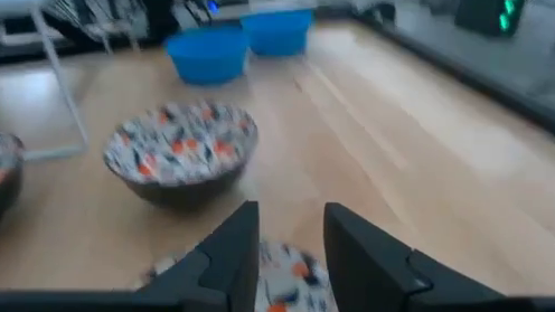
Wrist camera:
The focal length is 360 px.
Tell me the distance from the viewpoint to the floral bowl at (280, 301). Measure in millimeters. 187 mm
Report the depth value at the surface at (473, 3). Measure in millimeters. 2819 mm
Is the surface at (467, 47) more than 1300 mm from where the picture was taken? Yes
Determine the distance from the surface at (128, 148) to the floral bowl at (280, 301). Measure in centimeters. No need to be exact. 19 cm
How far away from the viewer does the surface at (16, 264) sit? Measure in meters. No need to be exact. 0.26 m
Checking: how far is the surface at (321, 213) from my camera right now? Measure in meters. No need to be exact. 0.29 m
